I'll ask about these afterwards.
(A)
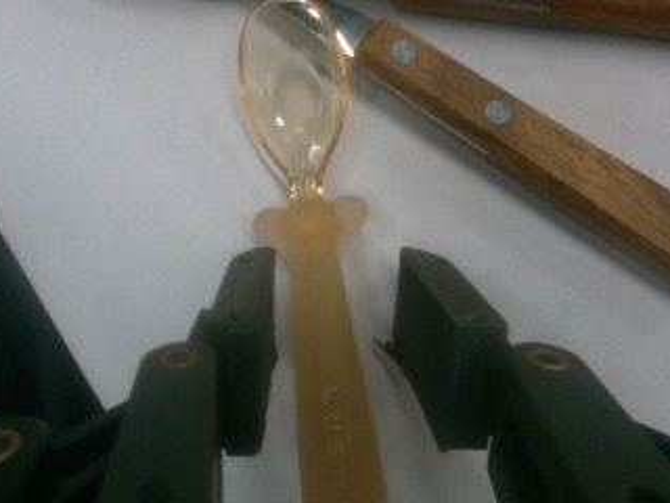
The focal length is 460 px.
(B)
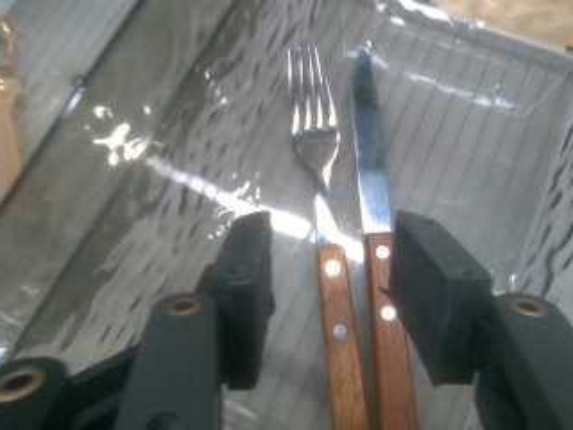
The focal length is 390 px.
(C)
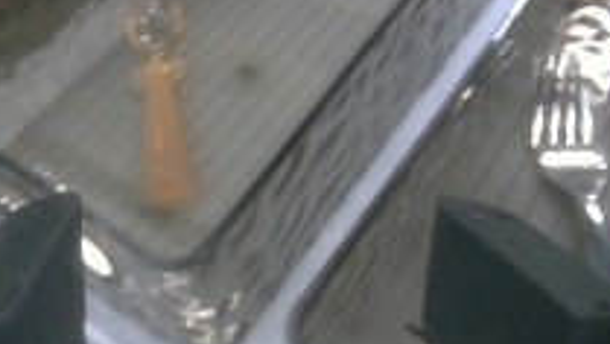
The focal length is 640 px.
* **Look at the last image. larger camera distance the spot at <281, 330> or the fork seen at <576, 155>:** the fork seen at <576, 155>
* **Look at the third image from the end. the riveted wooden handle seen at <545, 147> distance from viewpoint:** 4.3 inches
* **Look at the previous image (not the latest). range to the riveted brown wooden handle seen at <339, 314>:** 6.7 inches
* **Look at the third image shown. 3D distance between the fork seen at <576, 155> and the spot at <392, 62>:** 3.6 inches
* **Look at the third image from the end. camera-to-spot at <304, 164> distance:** 4.5 inches
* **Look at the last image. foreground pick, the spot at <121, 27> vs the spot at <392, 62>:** the spot at <392, 62>
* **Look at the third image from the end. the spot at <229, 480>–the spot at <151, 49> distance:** 4.8 inches
